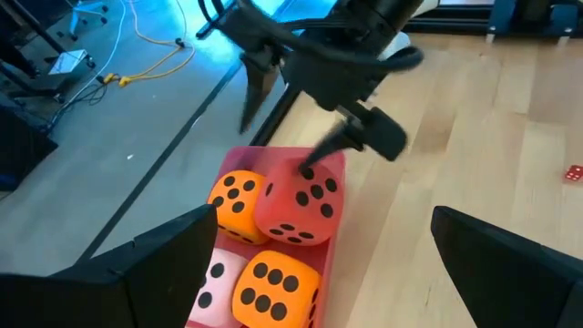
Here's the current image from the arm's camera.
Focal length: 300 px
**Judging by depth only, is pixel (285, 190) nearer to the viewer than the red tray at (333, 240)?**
yes

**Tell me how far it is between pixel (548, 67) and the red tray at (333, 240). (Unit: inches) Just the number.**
18.2

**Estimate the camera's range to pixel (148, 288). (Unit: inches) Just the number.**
2.7

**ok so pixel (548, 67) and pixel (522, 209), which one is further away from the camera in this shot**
pixel (548, 67)

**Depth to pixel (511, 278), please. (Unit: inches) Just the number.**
2.8

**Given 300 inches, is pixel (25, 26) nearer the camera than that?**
yes

